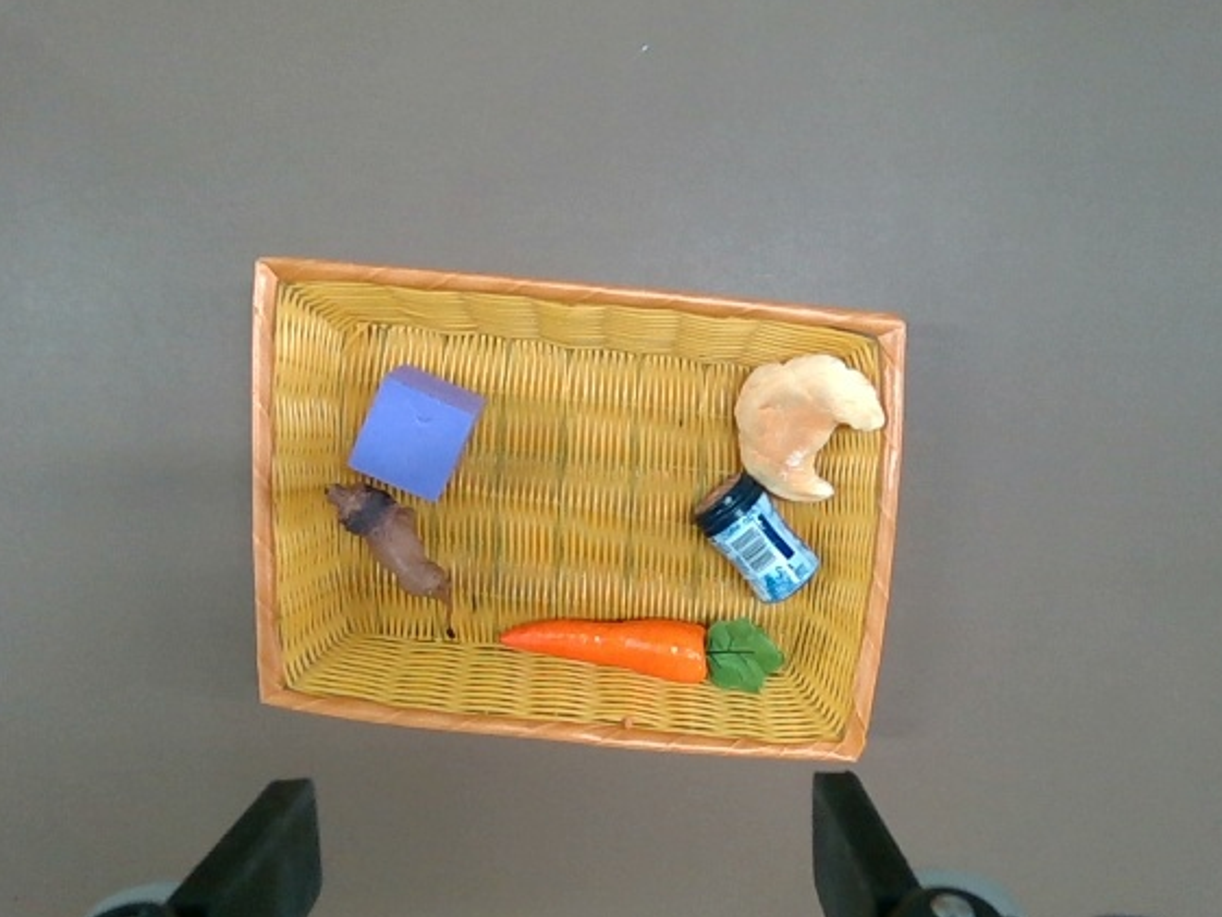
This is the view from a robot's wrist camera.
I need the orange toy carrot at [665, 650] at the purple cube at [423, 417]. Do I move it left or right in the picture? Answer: Left.
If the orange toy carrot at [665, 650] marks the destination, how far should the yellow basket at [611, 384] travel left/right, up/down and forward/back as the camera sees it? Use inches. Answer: Right: 1.4 in / down: 7.0 in / back: 0.1 in.
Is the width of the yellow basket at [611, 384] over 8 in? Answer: Yes.
